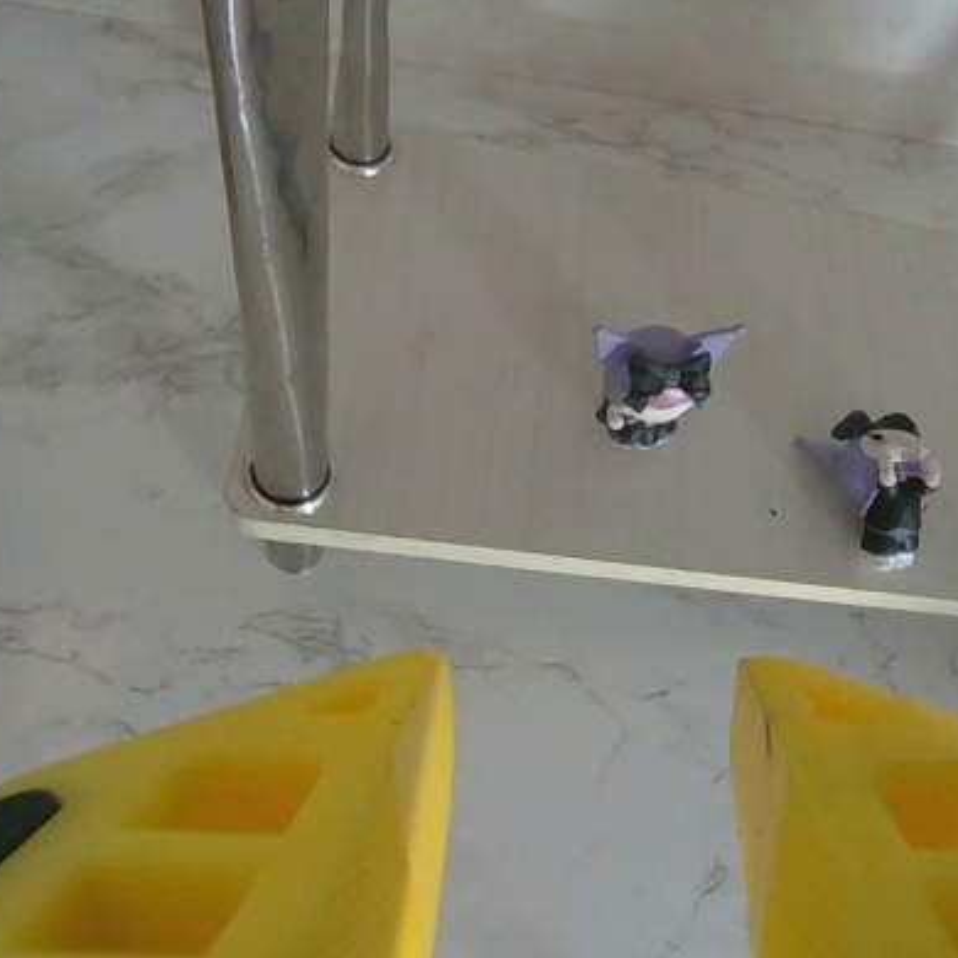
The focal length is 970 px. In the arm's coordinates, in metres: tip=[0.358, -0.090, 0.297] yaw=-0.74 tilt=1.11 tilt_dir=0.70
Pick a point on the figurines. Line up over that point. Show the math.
Figurines: at (654, 381)
Spot straight below the gripper: (386, 928)
Gap right in the picture ≈ 0.062 m
Gap up in the picture ≈ 0.159 m
Picture right, in the arm's axes = (cos(yaw), sin(yaw)) = (cos(-0.74), sin(-0.74)) = (0.738, -0.674)
Picture up, in the arm's axes = (-sin(yaw), cos(yaw)) = (0.674, 0.738)
Move = gap right * picture right + gap up * picture up = 0.062 * (0.738, -0.674) + 0.159 * (0.674, 0.738) = (0.153, 0.076) m
New position = tip + move = (0.358, -0.090) + (0.153, 0.076) = (0.511, -0.014) m
Distance to move = sqrt(0.153^2 + 0.076^2) = 0.171 m
Lined up before moving (within 0.02 m)? 0.171 >= 0.02, so no
